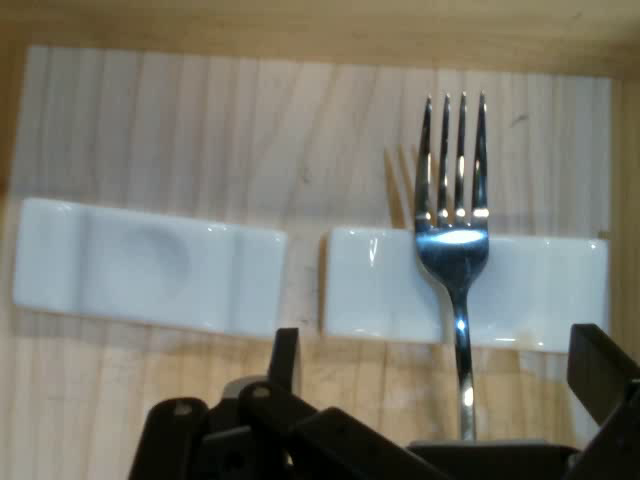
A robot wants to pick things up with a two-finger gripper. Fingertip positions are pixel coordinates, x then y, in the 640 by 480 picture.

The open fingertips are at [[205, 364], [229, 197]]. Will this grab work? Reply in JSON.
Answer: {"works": true}

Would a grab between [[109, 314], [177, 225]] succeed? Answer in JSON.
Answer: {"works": false, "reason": "too_narrow"}

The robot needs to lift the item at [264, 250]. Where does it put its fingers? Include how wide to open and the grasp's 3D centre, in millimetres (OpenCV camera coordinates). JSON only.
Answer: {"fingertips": [[144, 353], [171, 192]], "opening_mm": 66, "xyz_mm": [-65, 13, 244]}

